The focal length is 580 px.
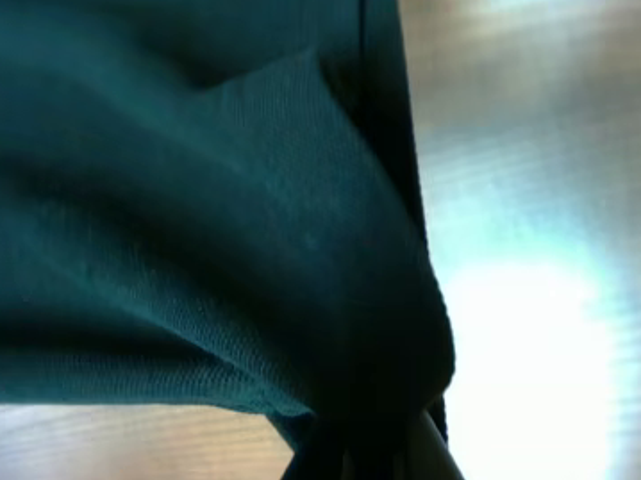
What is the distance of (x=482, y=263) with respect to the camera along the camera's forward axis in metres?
0.240

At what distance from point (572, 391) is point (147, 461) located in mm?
277

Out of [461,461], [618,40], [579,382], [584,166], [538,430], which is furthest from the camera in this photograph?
[461,461]

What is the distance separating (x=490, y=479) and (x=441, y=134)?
185 millimetres

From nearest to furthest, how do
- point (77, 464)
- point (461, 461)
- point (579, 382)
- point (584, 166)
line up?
point (584, 166) < point (579, 382) < point (461, 461) < point (77, 464)

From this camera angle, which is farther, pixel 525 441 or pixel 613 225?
pixel 525 441

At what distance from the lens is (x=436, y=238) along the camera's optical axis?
0.797ft

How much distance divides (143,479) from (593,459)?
0.290m

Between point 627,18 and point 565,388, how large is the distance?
0.521 ft

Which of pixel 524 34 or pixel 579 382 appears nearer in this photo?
pixel 524 34

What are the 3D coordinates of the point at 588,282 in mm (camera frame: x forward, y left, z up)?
(227, -109, -17)

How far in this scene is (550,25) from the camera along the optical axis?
0.621 feet

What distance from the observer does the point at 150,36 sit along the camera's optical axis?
21.6cm

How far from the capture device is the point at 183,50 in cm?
21.3

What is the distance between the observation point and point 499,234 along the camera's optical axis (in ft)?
0.760

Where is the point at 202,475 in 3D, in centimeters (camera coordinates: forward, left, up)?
(38.2, 7.4, -15.0)

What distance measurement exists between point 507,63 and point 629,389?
0.497 ft

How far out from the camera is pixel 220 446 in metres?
0.362

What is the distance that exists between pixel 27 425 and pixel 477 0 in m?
0.407

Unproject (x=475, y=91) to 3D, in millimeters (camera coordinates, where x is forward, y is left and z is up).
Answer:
(209, -58, 55)

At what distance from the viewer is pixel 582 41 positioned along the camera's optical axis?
0.616 feet

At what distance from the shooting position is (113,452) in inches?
15.96

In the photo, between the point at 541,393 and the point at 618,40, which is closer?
the point at 618,40
